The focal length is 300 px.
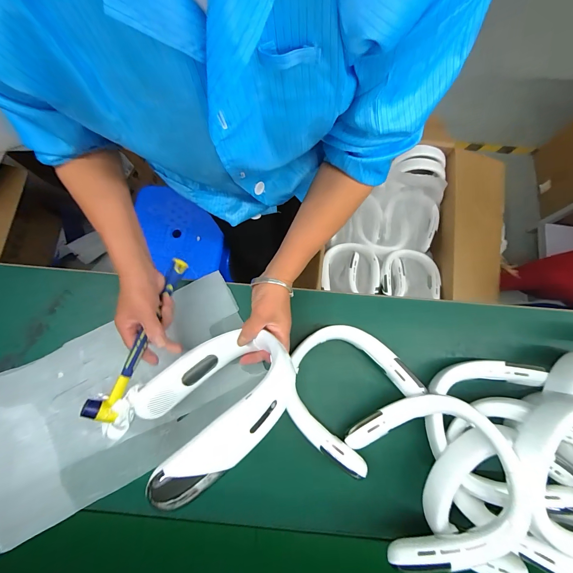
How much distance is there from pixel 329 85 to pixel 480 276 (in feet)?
2.983

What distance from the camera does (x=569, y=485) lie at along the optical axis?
42.6 centimetres

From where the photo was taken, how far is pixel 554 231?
127.7 cm

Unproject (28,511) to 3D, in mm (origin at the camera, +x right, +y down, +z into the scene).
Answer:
(-398, 347, 462)

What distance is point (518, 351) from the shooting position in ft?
1.806

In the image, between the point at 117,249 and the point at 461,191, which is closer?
the point at 117,249

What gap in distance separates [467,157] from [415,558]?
1.100m

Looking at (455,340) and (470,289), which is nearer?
(455,340)

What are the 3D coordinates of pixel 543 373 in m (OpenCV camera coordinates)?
(0.409, 0.139, 0.477)

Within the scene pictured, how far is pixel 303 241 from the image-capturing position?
42.8 centimetres

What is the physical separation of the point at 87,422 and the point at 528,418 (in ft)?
2.214

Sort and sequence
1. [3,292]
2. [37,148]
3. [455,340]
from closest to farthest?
[37,148] → [455,340] → [3,292]

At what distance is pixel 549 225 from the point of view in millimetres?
1288

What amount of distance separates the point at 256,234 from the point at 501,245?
833mm

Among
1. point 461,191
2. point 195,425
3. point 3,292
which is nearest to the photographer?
point 195,425

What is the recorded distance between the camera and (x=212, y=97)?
207 mm

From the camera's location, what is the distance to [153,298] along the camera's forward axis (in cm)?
42.8

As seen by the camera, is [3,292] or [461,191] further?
[461,191]

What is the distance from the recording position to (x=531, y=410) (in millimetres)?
414

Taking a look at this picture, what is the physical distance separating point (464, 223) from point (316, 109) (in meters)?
0.904

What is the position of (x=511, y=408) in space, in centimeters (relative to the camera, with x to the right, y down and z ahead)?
(32.6, 17.7, 43.4)

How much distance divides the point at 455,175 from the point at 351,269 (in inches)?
18.32

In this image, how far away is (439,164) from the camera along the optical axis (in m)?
1.033
